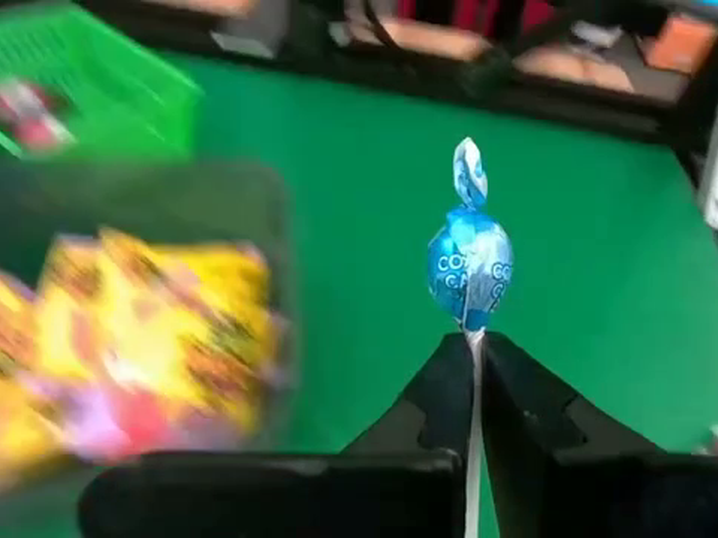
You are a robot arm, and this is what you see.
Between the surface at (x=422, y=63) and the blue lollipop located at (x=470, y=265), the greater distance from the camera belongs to the surface at (x=422, y=63).
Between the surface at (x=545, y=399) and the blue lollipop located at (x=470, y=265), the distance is 3.5 cm.
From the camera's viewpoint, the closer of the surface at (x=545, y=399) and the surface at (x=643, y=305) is the surface at (x=545, y=399).
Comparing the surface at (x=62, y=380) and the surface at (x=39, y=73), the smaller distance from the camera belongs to the surface at (x=62, y=380).
